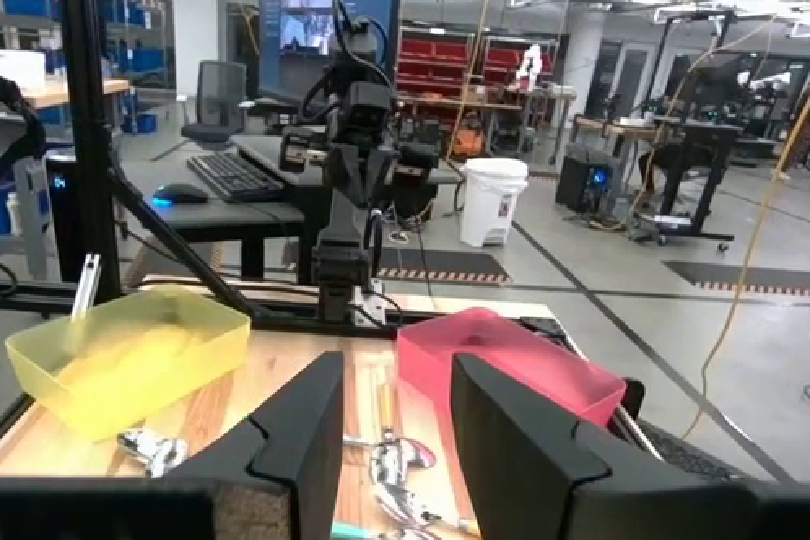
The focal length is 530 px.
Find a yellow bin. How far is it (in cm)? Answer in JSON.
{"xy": [108, 365], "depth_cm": 70.6}
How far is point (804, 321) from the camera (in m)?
3.160
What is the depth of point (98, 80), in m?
0.688
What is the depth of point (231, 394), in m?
0.673
